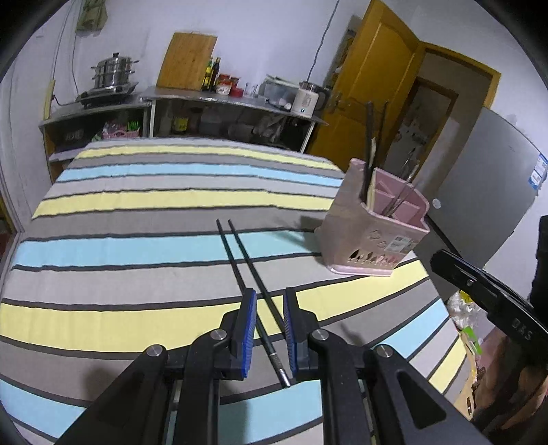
how far is it point [208, 109] to point [396, 299]
Measure in cm. Format: JSON
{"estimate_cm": 150.4}
Determine whether point [318, 390] is located at a distance greater than 7 cm from the camera. Format: JSON
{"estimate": true}
What's the camera depth reading for point [121, 245]? Measure in cm. Format: JSON
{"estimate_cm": 21.7}
How much more depth does point [341, 135] have than point [208, 109]? Measure in cm. Format: JSON
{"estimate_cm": 27.0}
how much behind point [396, 299] is point [316, 131]
Measure in cm. Format: JSON
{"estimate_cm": 111.4}
I'm wondering how far point [378, 213] is from point [316, 131]. Measure in cm. Format: JSON
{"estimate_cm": 136.7}
Tell me the distance from the viewpoint to point [378, 213]. Measure in cm. Format: JSON
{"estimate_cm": 28.6}
